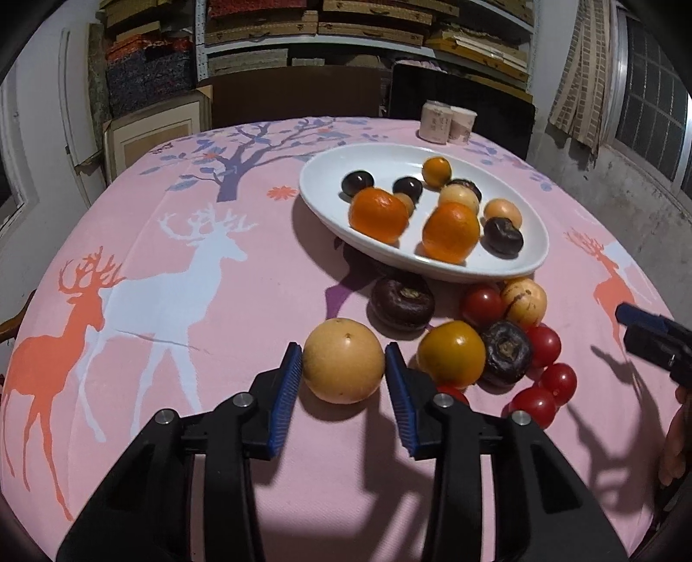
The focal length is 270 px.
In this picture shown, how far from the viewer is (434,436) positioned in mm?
65

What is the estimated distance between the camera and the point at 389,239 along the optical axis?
18.6 cm

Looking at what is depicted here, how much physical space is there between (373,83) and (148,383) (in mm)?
1424

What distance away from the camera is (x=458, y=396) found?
111 millimetres

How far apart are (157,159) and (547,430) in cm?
63.8

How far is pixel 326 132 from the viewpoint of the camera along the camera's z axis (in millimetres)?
458

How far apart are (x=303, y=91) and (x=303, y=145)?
92.5 centimetres

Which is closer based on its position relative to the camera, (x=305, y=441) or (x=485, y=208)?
(x=305, y=441)

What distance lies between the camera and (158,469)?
44mm

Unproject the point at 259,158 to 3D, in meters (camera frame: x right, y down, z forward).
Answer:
(-0.122, -0.187, 0.347)

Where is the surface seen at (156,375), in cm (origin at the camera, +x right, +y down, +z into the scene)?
(-11.1, 5.4, 12.4)

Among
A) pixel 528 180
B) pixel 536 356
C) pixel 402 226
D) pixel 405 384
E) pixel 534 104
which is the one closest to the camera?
pixel 405 384

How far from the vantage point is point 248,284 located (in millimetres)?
182

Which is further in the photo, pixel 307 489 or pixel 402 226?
pixel 402 226

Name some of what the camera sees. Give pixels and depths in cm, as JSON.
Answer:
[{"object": "pale yellow fruit", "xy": [343, 361], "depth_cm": 10.6}, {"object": "pink cloth", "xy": [260, 268], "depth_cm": 19.4}, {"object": "white plate", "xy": [320, 186], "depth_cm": 24.8}]

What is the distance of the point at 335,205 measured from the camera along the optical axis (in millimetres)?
244

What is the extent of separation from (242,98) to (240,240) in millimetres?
1192

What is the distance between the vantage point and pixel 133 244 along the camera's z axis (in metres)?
0.199
